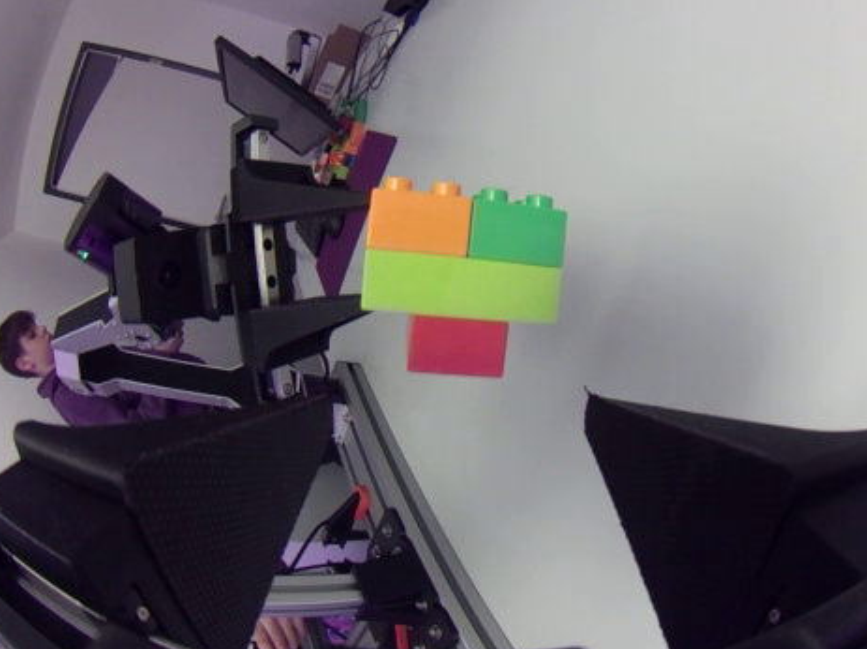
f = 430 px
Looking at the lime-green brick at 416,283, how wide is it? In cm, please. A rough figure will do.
I'd say 2 centimeters.
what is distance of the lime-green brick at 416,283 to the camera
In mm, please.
129 millimeters, roughly.
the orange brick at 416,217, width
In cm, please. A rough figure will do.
2 centimeters
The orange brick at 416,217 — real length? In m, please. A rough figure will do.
It's 0.03 meters long.
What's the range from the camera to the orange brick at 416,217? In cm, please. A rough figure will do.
Approximately 13 centimeters.
